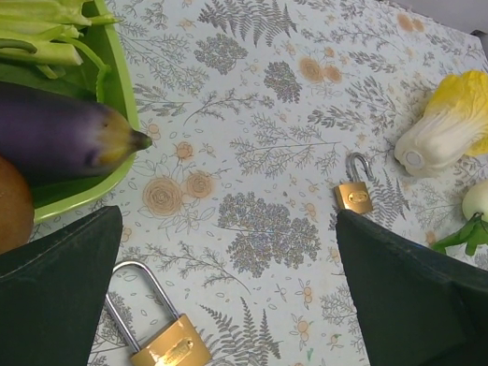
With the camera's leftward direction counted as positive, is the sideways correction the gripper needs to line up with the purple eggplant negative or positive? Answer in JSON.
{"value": "positive"}

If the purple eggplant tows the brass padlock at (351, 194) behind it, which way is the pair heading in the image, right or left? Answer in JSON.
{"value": "left"}

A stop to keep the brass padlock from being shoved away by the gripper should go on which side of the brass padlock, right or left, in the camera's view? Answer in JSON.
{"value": "right"}

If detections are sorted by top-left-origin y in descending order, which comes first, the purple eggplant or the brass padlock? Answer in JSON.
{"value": "the brass padlock"}

